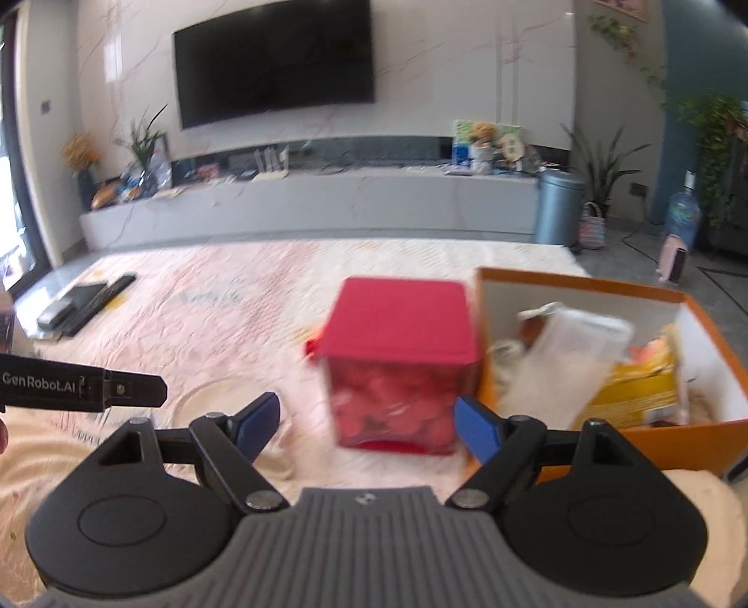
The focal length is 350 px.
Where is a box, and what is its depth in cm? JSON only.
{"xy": [398, 343], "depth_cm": 25.5}
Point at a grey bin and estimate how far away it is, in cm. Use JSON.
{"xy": [562, 191], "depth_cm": 144.1}
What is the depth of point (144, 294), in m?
0.576
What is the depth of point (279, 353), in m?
0.429
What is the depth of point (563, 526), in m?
0.045
